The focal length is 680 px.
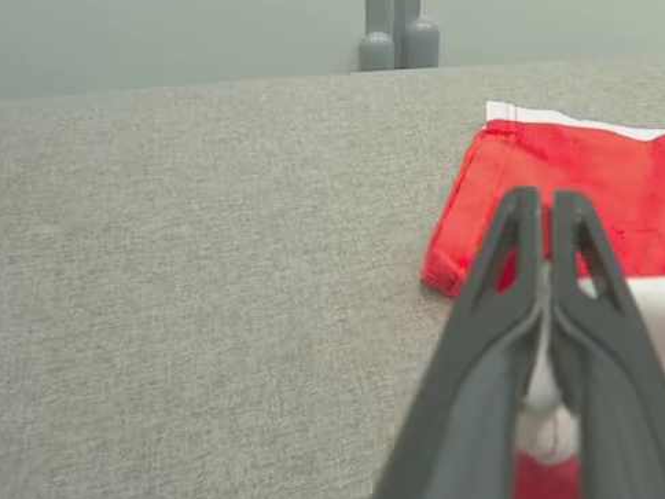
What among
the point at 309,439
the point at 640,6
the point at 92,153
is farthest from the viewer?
the point at 640,6

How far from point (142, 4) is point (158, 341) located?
0.471m

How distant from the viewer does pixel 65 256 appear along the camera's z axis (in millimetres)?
294

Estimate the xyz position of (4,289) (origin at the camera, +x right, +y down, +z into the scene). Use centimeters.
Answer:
(-11.4, 1.3, 28.2)

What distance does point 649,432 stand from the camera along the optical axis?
62mm

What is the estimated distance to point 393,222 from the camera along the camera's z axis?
0.981 ft

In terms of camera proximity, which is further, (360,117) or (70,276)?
(360,117)

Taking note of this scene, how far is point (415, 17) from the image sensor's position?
2.334ft

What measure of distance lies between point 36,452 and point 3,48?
0.515 metres

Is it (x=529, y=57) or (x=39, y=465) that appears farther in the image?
(x=529, y=57)

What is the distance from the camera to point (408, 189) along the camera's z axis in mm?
317

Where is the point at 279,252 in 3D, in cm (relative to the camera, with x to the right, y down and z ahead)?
(-2.0, 0.1, 29.0)

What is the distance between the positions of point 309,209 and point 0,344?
119 millimetres

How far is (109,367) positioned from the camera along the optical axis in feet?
0.834

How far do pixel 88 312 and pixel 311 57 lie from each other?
49.4 centimetres

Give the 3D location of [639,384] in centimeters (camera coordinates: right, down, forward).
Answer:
(3.2, 1.5, 6.7)

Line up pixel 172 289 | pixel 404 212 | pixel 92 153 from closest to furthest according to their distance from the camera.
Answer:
pixel 172 289 < pixel 404 212 < pixel 92 153

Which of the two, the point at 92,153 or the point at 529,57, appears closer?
the point at 92,153

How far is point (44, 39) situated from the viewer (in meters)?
0.650

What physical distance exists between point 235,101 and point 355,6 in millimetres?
339

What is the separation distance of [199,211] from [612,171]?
0.186m

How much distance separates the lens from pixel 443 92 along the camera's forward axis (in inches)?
15.55

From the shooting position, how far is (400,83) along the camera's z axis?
0.406 m
